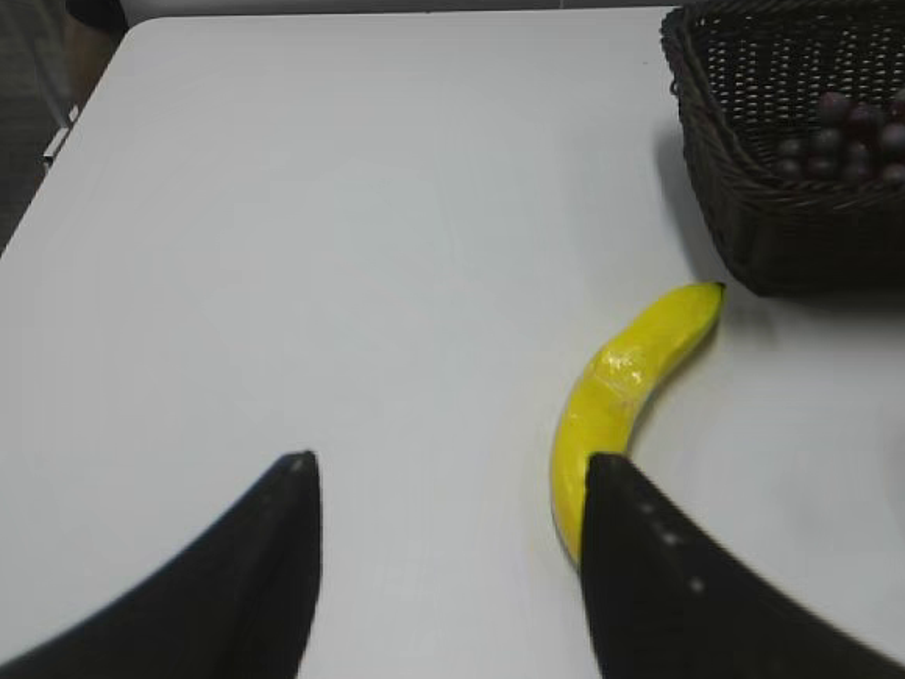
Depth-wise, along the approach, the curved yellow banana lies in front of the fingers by 0.237 m.
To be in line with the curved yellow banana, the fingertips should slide 0.089 m to the right.
